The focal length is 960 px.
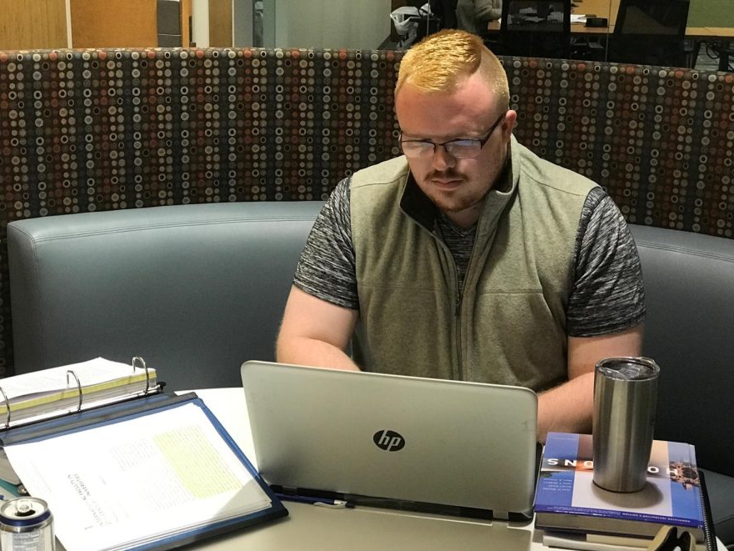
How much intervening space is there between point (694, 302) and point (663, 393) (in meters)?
0.22

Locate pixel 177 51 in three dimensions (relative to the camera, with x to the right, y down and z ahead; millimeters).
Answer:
(-488, -579, 2478)

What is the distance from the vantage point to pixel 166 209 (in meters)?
2.44

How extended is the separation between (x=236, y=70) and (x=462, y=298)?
113 cm

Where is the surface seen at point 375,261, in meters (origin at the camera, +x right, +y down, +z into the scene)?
(0.02, -0.03, 1.78)

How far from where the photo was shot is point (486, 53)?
5.53 feet

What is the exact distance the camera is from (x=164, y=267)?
231 cm

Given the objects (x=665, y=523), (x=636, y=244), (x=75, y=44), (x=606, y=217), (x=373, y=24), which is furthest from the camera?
(x=75, y=44)

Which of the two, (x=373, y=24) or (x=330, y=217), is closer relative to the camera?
(x=330, y=217)

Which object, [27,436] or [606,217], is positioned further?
[606,217]

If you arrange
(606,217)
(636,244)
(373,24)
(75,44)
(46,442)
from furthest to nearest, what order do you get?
(75,44), (373,24), (636,244), (606,217), (46,442)

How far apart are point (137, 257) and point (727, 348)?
1359mm

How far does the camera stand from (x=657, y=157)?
2401mm

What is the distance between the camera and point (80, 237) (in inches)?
88.3

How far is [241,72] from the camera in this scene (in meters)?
2.54

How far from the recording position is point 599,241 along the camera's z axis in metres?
1.69

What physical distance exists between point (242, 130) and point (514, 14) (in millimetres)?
875

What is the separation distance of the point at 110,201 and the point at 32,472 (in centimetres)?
130

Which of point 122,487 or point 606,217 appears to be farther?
point 606,217

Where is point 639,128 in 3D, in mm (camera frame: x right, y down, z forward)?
(684, -368, 2409)

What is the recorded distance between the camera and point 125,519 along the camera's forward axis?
3.94 feet

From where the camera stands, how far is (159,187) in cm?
253

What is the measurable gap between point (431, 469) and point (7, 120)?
1593 mm
